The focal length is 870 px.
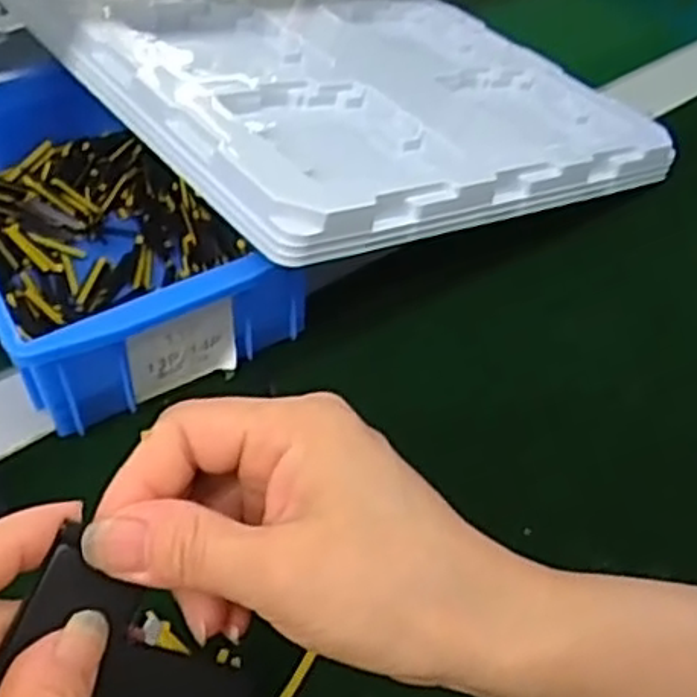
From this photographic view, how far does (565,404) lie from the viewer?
39.4 centimetres

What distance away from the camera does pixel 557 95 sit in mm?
530

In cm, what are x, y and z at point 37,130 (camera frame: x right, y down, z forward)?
(-17.0, -11.9, 46.9)

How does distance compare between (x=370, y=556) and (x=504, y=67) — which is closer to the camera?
(x=370, y=556)

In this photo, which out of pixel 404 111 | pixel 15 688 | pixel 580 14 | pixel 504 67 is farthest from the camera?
pixel 580 14

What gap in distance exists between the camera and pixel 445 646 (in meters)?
0.22

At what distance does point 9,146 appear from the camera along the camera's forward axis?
1.522ft

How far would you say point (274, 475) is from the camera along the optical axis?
0.762 feet

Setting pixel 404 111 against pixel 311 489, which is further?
pixel 404 111

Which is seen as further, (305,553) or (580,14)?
(580,14)

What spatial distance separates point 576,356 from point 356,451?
0.21 m

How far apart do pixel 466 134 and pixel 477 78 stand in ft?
0.33

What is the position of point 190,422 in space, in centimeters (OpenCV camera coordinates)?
(-4.4, 2.1, 24.2)

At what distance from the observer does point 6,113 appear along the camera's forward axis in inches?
17.83

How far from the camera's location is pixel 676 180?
20.84 inches

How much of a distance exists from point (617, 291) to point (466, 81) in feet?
0.52

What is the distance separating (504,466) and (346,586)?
0.572 feet

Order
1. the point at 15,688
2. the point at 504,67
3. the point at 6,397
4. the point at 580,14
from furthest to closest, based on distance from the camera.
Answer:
the point at 580,14 > the point at 504,67 > the point at 6,397 > the point at 15,688

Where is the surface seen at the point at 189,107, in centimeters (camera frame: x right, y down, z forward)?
(-6.9, -10.4, 37.2)

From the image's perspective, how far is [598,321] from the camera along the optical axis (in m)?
0.43

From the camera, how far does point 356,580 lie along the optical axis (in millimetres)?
214

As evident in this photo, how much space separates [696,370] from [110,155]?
0.33m
